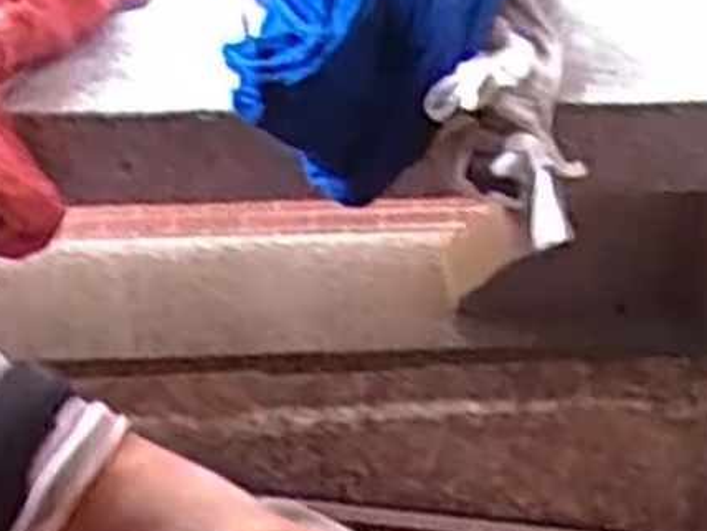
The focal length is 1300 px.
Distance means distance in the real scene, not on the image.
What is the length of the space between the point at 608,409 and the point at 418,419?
10.4cm

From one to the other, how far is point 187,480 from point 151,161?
0.281 metres

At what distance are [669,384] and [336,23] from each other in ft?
0.923

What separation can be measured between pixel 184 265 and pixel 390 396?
18.9 cm

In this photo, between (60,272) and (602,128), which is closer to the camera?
(602,128)

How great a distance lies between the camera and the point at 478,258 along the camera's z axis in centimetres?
80.0

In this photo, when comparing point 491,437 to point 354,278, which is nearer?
point 491,437

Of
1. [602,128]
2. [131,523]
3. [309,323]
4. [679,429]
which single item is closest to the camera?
[131,523]

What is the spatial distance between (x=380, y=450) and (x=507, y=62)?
0.231 metres

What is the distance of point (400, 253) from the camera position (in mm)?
826

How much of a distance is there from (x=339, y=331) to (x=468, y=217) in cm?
10.8

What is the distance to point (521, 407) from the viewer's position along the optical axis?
0.704 metres

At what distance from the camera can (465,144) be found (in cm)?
61.9

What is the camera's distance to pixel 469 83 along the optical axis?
0.580 meters

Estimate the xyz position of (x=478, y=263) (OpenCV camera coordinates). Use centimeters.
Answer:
(7.7, -0.1, 80.2)

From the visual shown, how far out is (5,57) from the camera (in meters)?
0.620

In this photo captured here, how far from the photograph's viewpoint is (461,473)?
74.7cm

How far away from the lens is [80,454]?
0.391 meters

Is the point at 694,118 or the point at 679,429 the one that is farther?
the point at 679,429

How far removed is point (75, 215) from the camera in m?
0.677

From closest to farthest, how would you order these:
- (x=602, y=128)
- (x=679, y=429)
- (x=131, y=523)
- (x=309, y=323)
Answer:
(x=131, y=523)
(x=602, y=128)
(x=679, y=429)
(x=309, y=323)

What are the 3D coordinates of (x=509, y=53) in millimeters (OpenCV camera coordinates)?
(75, -102, 628)

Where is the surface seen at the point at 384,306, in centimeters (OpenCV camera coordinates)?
(1.9, 2.5, 80.6)
